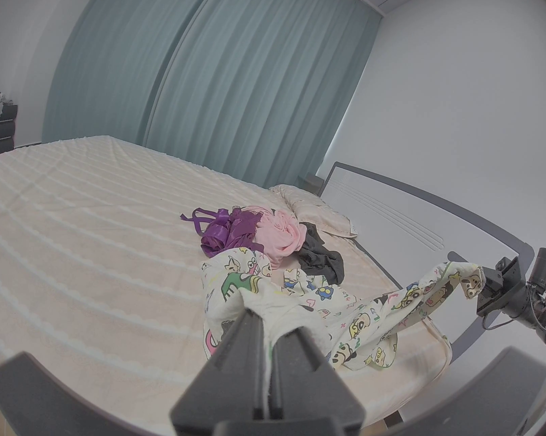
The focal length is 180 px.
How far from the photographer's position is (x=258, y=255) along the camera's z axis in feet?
1.28

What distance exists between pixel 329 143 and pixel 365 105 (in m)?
0.53

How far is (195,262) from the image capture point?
38.7cm

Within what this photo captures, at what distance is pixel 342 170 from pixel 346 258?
841 millimetres

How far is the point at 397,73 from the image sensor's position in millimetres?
955

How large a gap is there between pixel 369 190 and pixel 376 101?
829 mm

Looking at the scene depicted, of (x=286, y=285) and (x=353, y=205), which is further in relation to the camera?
(x=353, y=205)

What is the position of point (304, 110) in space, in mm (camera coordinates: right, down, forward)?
(318, -1052, 1530)

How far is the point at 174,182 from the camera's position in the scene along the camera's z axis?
0.77m

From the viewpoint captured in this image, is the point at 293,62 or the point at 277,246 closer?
the point at 277,246

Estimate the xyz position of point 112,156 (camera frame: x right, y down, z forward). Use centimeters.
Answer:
(-87.0, -33.3, 70.0)

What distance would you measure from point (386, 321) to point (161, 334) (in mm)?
323

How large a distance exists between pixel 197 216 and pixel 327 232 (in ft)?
2.42

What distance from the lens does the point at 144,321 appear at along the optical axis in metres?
0.21

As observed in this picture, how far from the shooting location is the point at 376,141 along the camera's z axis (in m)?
1.11

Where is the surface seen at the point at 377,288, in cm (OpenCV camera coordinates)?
(44.4, 29.8, 65.3)

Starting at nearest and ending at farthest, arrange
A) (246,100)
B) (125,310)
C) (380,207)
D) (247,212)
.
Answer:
(125,310) < (247,212) < (380,207) < (246,100)

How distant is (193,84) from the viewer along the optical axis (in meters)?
1.21

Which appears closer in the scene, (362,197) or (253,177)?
(362,197)

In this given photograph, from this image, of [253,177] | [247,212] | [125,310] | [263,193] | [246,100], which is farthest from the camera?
[253,177]

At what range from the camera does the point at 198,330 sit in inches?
9.77

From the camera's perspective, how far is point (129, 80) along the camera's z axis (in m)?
1.03

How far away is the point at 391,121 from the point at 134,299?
60.64 inches
